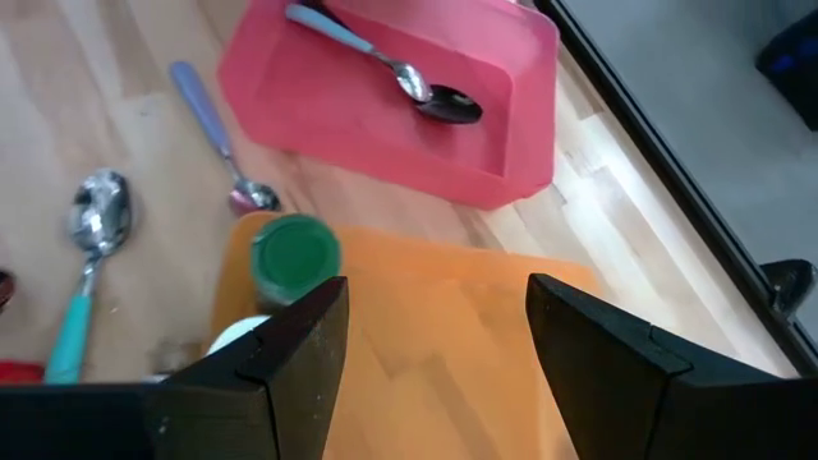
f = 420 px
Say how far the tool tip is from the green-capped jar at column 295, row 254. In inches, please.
4.6 in.
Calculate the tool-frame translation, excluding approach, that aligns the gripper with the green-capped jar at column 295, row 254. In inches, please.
Left: 2.6 in, down: 1.2 in.
